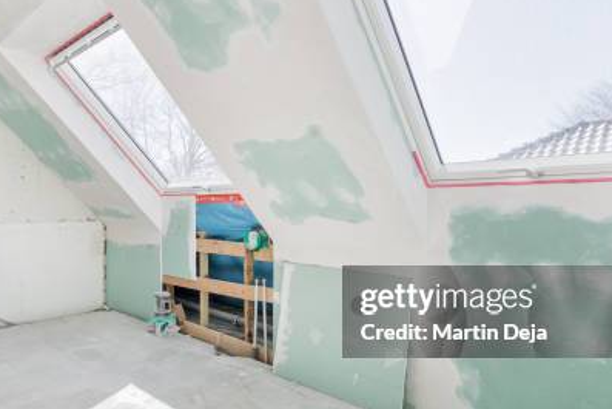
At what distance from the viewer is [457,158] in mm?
2050

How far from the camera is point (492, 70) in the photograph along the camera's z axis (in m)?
1.72

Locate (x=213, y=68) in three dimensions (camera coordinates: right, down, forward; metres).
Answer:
(-0.42, -0.60, 1.86)

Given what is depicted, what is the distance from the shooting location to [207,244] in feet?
10.7

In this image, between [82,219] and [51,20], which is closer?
[51,20]

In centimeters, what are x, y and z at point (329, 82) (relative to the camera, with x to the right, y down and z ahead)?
(8, -47, 168)

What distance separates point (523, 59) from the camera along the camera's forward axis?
1655 mm

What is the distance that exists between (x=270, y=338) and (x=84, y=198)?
2275mm

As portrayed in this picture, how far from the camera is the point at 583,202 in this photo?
1832 mm

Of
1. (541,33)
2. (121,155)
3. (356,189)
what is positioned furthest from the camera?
(121,155)

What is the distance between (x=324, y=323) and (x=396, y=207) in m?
0.87

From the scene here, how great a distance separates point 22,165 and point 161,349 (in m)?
2.08

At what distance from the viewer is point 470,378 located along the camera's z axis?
2123mm

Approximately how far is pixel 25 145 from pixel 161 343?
7.00 ft

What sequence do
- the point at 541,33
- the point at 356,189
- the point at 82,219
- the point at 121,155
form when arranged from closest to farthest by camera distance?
1. the point at 541,33
2. the point at 356,189
3. the point at 121,155
4. the point at 82,219

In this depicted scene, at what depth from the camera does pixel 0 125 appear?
3.39 m

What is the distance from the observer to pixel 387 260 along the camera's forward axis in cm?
230

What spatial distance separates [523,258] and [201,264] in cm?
225

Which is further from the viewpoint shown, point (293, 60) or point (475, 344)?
point (475, 344)

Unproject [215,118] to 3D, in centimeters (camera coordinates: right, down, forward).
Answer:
(-46, -43, 209)

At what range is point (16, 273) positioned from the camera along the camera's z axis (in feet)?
11.4

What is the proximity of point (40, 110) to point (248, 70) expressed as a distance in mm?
2039

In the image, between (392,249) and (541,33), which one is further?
(392,249)
